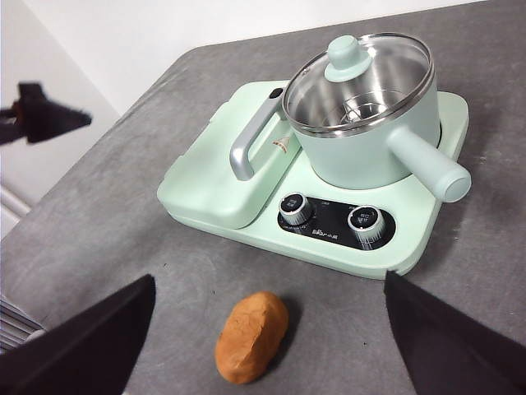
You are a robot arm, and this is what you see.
(1) For a narrow frame that holds only half the photo, right or left, which half should go in so the lid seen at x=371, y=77 is excluded?
[A] right [B] left
Solution: B
(2) Is it false that the lid sits left of the photo's centre?
[A] yes [B] no
Solution: A
(3) If you swept your eyes up from the bottom edge of the picture, which of the lid or the potato would you come to first?
[A] the potato [B] the lid
Solution: A
